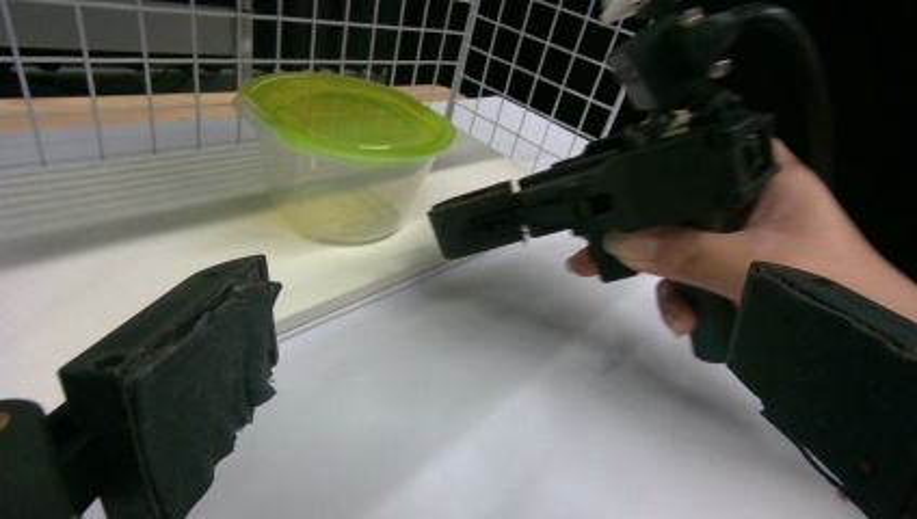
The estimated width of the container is 3.9 inches.
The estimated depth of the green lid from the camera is 10.1 inches.
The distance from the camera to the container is 8.6 inches.
